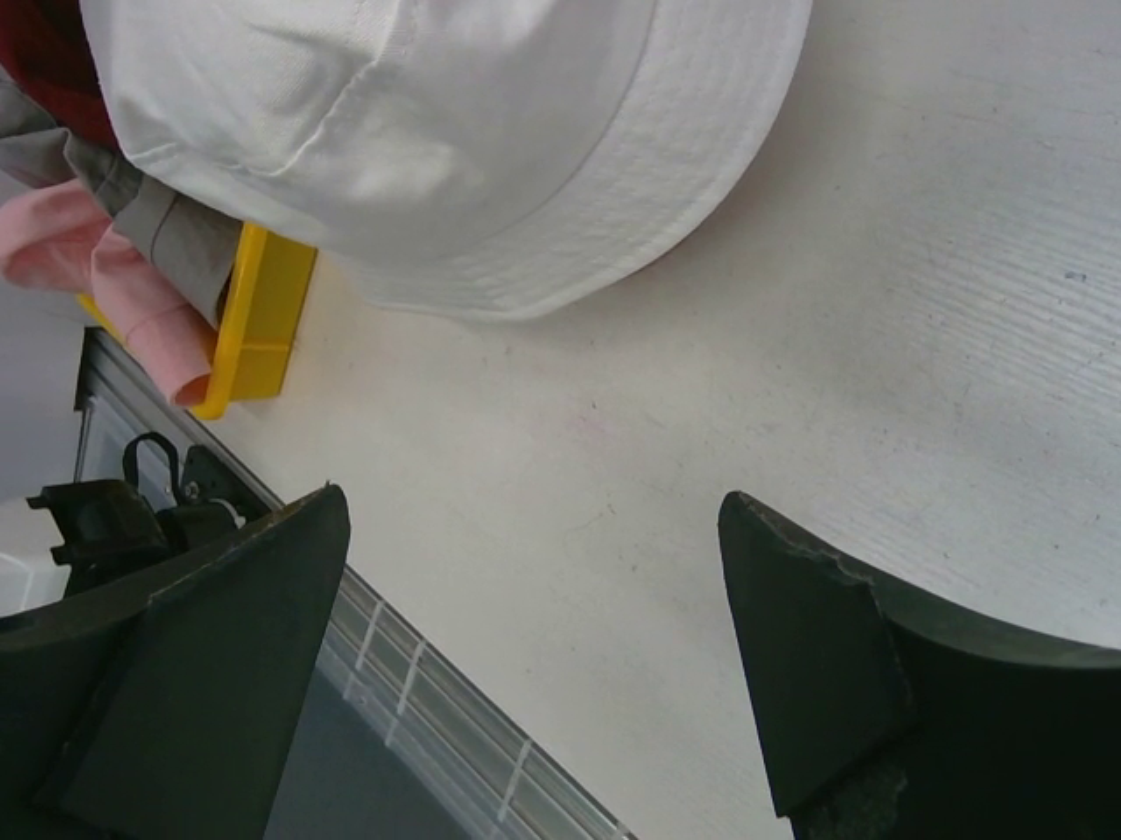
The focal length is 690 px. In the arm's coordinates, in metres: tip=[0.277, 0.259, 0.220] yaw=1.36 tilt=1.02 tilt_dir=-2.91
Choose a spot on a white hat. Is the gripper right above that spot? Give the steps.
White hat: pixel (496, 156)
Going straight down, the gripper lands at: (799, 464)
Error right in the image: about -0.041 m
Error up in the image: about 0.097 m
Image right, in the arm's axes = (cos(yaw), sin(yaw)) = (cos(1.36), sin(1.36)) = (0.209, 0.978)
Image up, in the arm's axes = (-sin(yaw), cos(yaw)) = (-0.978, 0.209)
Move = error right * image right + error up * image up = -0.041 * (0.209, 0.978) + 0.097 * (-0.978, 0.209) = (-0.103, -0.020) m
Goal = tip + move = (0.277, 0.259) + (-0.103, -0.020) = (0.174, 0.239) m
Distance to move = sqrt((-0.103)^2 + (-0.020)^2) = 0.105 m
Lined up (within 0.02 m)? 0.105 >= 0.02, so no
